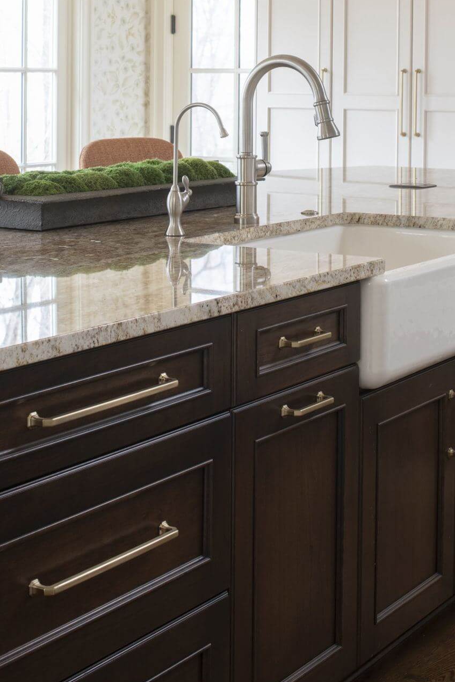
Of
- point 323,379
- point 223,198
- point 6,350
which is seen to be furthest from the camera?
point 223,198

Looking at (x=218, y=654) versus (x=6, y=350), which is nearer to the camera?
(x=6, y=350)

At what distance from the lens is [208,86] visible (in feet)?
20.6

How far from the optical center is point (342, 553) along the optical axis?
2044mm

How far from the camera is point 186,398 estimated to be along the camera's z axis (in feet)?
5.32

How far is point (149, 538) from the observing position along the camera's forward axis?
1.59m

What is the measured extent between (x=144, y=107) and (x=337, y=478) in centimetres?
471

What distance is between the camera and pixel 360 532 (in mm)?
2094

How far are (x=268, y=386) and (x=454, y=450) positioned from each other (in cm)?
71

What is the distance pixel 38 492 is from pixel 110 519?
0.16m

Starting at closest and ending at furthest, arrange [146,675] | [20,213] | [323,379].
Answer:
[146,675] < [323,379] < [20,213]

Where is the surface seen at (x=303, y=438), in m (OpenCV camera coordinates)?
(0.12, 0.16, 1.91)

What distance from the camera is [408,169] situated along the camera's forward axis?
13.0 feet

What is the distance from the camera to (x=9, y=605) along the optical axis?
4.49ft

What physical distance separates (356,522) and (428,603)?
1.33ft

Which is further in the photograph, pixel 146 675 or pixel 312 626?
pixel 312 626

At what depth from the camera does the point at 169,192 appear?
247 cm

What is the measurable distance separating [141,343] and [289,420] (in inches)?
17.0

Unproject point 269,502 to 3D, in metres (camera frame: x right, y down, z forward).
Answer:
(0.07, 0.25, 1.85)

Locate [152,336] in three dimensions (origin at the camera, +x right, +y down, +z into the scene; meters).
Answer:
(-0.10, -0.01, 1.54)

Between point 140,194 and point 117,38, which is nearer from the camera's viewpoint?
point 140,194

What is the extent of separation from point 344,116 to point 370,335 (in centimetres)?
350

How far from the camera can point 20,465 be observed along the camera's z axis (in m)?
1.35
